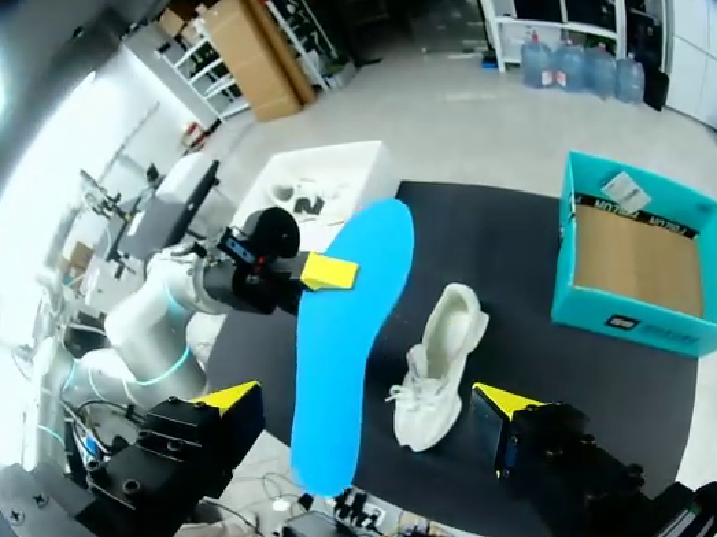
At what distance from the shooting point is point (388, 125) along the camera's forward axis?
7.118ft

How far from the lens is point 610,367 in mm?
347

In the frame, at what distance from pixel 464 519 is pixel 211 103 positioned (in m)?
5.424

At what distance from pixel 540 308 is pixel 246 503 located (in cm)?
181.6

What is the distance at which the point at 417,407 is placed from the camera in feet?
1.349

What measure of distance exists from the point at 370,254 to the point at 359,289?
3.3 centimetres

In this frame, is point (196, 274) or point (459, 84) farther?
point (459, 84)

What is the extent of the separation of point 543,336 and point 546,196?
1.070 feet

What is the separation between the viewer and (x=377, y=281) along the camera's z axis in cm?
21.8

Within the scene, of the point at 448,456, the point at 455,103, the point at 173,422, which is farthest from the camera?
the point at 455,103

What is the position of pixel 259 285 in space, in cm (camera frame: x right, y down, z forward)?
(-9.3, 1.5, 26.2)

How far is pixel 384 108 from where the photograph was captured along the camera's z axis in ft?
7.607

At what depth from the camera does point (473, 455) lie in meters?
0.392

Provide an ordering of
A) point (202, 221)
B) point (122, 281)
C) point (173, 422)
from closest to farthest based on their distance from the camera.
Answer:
point (173, 422) → point (202, 221) → point (122, 281)

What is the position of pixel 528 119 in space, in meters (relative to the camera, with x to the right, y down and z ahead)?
(1.206, -1.094, 1.631)

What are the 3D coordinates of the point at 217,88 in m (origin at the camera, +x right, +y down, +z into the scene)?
(-2.202, -2.835, 3.501)

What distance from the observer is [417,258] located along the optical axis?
621 millimetres

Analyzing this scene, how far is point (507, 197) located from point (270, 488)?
1.715 metres

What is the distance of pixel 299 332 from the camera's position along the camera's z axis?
0.232 meters

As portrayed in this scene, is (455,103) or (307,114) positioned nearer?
(455,103)

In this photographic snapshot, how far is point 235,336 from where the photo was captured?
744 mm

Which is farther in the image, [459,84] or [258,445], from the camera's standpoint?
[459,84]

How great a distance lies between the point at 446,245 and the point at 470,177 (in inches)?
48.09
